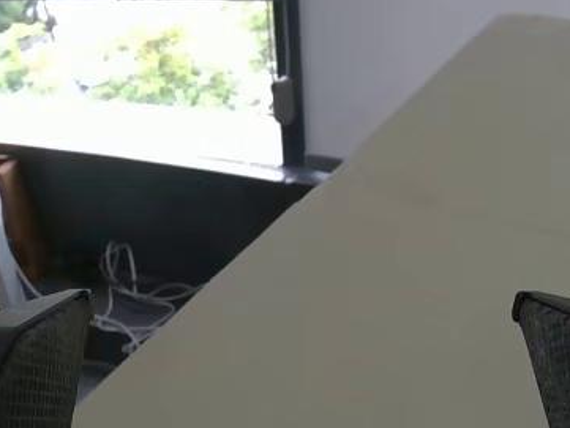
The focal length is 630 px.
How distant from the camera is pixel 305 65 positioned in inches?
40.53

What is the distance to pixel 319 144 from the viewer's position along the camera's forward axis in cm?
108.1

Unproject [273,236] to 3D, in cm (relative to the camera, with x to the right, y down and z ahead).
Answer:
(-0.6, 1.2, 33.2)

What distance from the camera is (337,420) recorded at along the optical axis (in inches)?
8.58

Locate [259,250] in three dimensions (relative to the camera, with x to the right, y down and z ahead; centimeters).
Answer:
(-1.3, 1.9, 32.1)

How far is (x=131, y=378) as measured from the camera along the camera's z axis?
0.244 m

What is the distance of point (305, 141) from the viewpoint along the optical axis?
1091 millimetres

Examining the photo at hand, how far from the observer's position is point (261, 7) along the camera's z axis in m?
1.057

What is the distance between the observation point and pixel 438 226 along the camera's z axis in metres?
0.342

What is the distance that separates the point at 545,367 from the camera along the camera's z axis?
0.097 metres

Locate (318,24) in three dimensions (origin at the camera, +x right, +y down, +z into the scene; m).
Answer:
(0.049, -0.289, 0.991)

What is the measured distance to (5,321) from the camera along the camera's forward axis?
0.077 m
